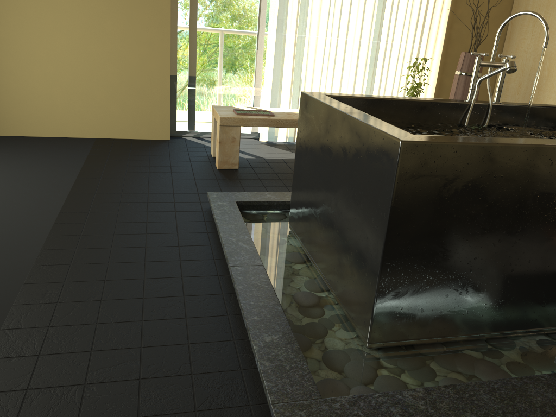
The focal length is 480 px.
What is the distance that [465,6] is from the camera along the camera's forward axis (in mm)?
4632

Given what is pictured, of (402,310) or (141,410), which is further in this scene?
(402,310)

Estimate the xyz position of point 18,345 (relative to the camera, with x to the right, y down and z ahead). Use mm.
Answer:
(-840, 465, 1558)

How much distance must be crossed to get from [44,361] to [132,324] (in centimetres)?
30

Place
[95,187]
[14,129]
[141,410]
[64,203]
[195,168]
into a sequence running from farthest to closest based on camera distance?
[14,129]
[195,168]
[95,187]
[64,203]
[141,410]

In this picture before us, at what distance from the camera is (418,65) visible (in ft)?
13.0

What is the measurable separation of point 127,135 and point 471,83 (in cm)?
297

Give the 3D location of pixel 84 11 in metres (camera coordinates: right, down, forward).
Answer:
(-1.57, -1.54, 3.90)

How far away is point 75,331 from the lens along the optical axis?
1648 millimetres

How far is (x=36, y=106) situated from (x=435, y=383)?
384cm

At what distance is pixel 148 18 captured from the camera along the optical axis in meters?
4.03

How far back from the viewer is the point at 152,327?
1.71 m

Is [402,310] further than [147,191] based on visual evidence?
No

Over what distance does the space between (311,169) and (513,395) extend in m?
1.20

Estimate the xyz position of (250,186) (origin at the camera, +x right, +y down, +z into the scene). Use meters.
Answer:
(-0.19, -0.10, 3.31)

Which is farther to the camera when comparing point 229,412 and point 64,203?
point 64,203

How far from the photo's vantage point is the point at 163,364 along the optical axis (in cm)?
152

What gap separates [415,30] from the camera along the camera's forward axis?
4.56m

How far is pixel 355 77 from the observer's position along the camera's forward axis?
457 centimetres

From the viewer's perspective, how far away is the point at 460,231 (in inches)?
61.4

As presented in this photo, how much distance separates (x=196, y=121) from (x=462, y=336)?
3429mm

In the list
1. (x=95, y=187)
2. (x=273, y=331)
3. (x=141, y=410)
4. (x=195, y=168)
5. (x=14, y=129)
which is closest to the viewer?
(x=141, y=410)

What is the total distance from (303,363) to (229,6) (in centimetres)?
365
